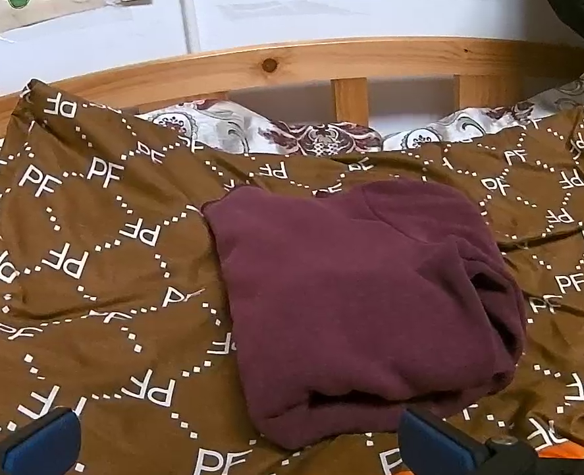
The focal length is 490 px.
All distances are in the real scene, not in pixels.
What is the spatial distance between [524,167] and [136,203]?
419 mm

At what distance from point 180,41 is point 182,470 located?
0.579 meters

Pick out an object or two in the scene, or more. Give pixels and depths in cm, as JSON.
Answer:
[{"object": "folded maroon garment", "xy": [353, 300], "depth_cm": 28.7}]

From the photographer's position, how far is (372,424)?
277mm

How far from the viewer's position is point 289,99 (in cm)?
65.4

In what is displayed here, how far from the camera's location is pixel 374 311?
28.2 cm

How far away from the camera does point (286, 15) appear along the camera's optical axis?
2.162ft

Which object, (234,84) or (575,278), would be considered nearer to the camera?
(575,278)

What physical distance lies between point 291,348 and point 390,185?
0.725 feet

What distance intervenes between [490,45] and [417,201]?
0.401 m

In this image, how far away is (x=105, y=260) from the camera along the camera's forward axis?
373 mm

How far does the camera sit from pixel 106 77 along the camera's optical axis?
58.9 cm

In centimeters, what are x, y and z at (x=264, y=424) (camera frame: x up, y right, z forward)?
(-10.4, -1.4, 26.2)

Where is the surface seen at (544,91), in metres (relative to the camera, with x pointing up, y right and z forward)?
(0.222, 0.374, 0.640)

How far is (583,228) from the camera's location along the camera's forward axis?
17.83 inches

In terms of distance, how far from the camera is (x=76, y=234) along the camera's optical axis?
37.3 cm

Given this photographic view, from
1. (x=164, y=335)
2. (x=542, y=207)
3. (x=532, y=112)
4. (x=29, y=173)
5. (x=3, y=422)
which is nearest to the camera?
(x=3, y=422)

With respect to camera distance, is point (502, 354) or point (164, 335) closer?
point (502, 354)
